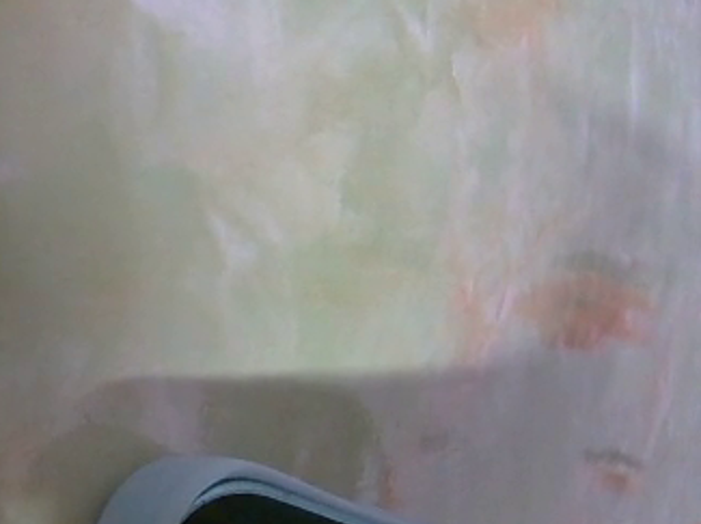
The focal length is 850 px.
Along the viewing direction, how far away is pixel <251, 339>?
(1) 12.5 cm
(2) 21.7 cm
1

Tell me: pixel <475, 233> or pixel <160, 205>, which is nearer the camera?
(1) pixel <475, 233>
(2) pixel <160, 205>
2

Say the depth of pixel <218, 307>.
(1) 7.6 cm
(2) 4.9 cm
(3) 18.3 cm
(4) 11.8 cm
4

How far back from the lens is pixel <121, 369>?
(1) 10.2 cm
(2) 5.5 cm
1

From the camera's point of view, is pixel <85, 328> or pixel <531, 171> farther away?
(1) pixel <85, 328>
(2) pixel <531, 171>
2

